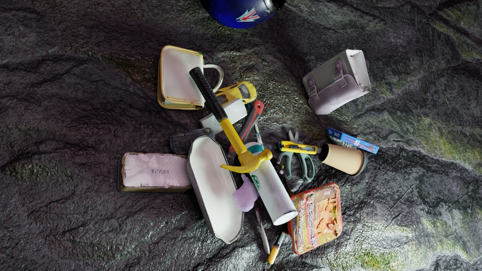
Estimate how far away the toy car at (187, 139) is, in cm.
88.8
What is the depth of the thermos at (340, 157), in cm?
109.4
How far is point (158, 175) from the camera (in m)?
0.780
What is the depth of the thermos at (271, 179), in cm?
89.3
